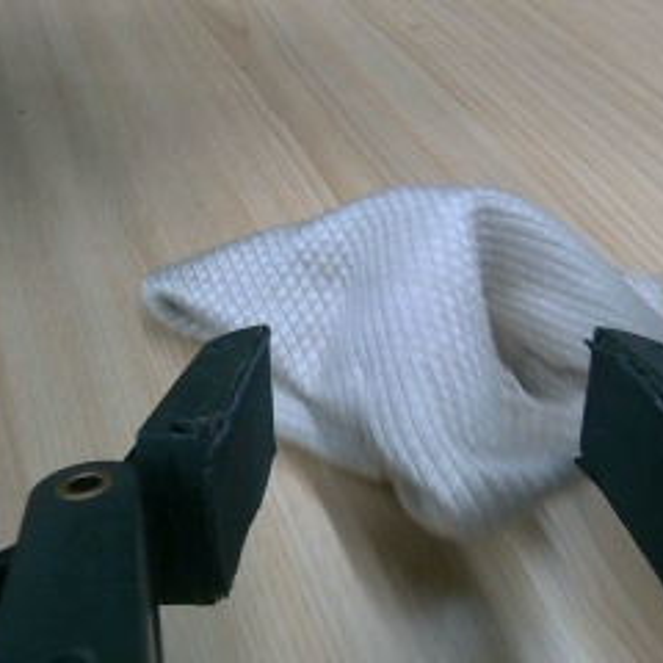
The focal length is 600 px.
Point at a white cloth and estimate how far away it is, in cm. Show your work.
Location: (432, 296)
Endpoints: (300, 442), (527, 205)
Size in the image = sqrt((527 - 300)**2 + (442 - 205)**2) = 328 px
Real size ~ 7.7 cm
Depth = focal length * real size / size in the image = 600 * 7.7 / 328 = 14.1 cm
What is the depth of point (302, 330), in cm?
15.1
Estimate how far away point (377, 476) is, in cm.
14.2
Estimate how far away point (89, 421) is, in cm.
15.2
